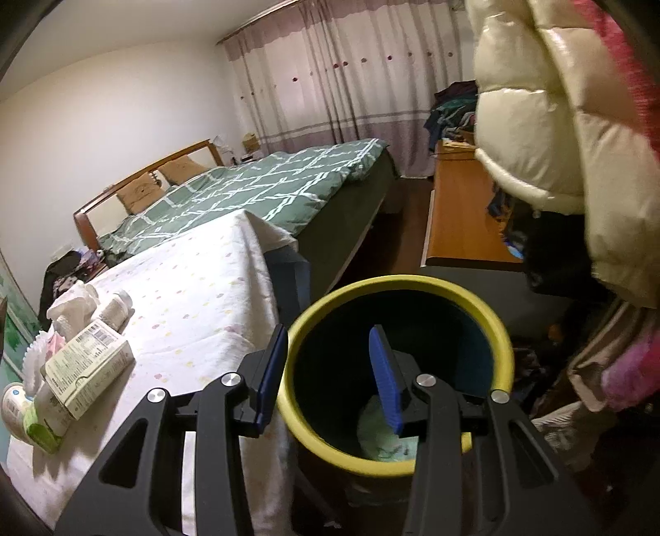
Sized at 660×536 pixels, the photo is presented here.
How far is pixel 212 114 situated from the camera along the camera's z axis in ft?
8.723

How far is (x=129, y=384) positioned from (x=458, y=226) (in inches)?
29.24

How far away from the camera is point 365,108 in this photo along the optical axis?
2.411m

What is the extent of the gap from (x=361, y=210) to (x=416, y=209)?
0.959 metres

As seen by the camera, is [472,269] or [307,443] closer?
[307,443]

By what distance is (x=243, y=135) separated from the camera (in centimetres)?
317.6

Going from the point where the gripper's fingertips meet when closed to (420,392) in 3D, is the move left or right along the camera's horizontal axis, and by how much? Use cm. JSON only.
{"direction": "right", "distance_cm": 2.9}

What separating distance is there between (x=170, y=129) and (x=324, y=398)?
125.64 inches

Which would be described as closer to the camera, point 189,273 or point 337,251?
point 189,273

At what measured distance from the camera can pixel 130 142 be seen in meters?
1.804

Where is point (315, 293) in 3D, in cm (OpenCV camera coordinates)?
(-4.6, 9.2, 100.1)

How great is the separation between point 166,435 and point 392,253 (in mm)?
1714

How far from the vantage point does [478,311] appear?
0.238m

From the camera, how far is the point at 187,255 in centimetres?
39.0

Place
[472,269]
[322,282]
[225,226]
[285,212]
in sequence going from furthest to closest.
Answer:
[322,282] > [285,212] > [472,269] > [225,226]

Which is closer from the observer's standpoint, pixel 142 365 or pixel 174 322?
pixel 142 365

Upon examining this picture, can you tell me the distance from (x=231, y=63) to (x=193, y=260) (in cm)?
377.5

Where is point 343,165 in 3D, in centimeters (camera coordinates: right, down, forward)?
(9.1, -60.2, 136.8)

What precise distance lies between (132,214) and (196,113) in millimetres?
1606

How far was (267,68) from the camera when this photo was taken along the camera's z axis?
244.0 cm

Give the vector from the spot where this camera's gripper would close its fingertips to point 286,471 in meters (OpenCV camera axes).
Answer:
(-0.037, 0.143, 0.043)

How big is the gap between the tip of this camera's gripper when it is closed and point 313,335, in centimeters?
16.9

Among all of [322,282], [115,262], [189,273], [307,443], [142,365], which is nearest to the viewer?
[307,443]

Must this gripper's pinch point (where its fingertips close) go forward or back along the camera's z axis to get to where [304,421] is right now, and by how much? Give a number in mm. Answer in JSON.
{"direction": "forward", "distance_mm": 61}

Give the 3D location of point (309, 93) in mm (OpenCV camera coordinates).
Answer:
(-221, -2127, 2522)

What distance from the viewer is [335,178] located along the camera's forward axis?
115.2 cm

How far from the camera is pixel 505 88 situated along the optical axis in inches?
6.94
